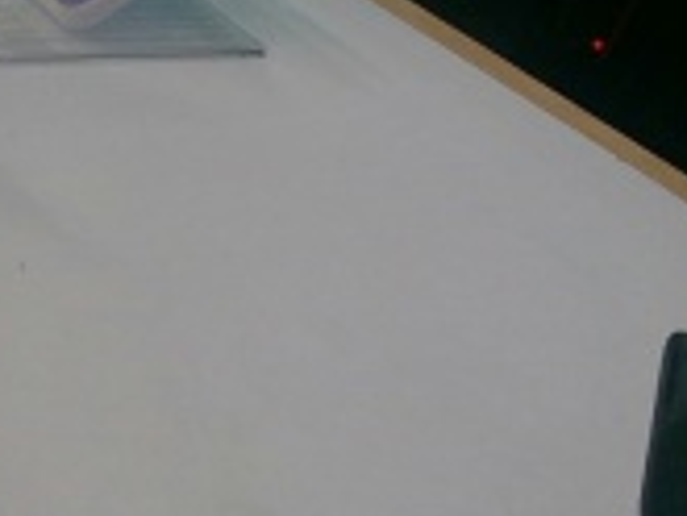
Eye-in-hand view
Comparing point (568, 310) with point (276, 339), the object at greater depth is point (568, 310).
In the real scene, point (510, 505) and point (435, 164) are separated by 7.5 in, point to point.
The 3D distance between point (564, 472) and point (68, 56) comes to 9.7 in.
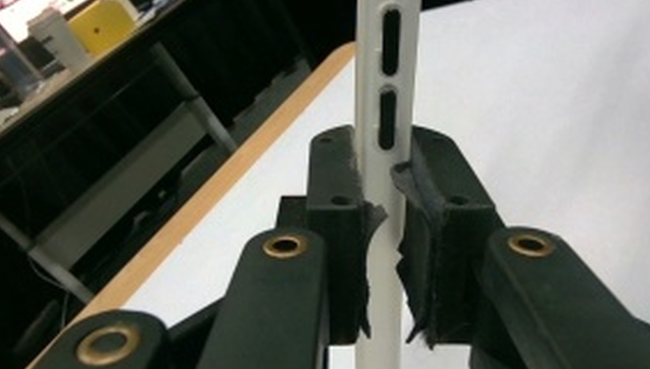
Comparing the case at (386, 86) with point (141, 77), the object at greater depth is point (141, 77).
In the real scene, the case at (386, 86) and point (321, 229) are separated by 1.3 in, point to point.
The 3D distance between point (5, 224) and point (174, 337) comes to 62.7 in.
